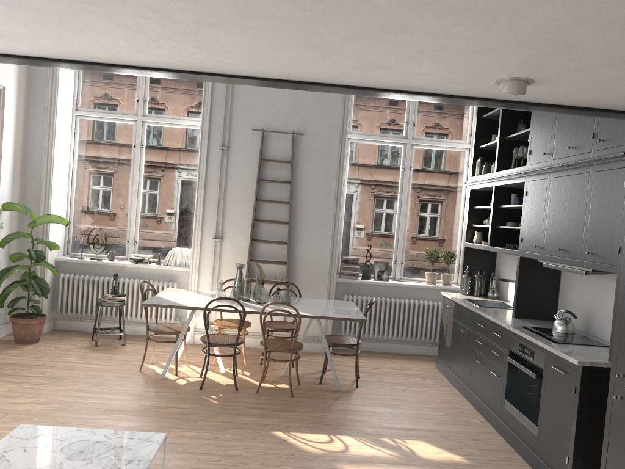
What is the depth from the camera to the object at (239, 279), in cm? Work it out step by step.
Edge pixels: (240, 263), (237, 299)
True size parallel to the image plane ≈ 40.4 cm
Size in the image = √((240 − 237)² + (299 − 263)²) = 36 px
Focal length ≈ 540 px
Distance = focal length × true size ÷ size in the image = 540 × 40.4 ÷ 36 = 606.0 cm
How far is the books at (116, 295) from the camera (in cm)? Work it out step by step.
Edge pixels: (103, 295), (126, 295)
True size parallel to the image plane ≈ 28.0 cm
Size in the image = 126 − 103 = 23 px
Distance = focal length × true size ÷ size in the image = 540 × 28.0 ÷ 23 = 657.4 cm
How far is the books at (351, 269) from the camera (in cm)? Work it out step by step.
Edge pixels: (340, 270), (359, 270)
True size parallel to the image plane ≈ 26.0 cm
Size in the image = 359 − 340 = 19 px
Distance = focal length × true size ÷ size in the image = 540 × 26.0 ÷ 19 = 738.9 cm
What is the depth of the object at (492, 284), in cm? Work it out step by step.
Edge pixels: (494, 273), (489, 298)
True size parallel to the image plane ≈ 30.7 cm
Size in the image = √((494 − 489)² + (298 − 273)²) = 25 px
Distance = focal length × true size ÷ size in the image = 540 × 30.7 ÷ 25 = 663.1 cm
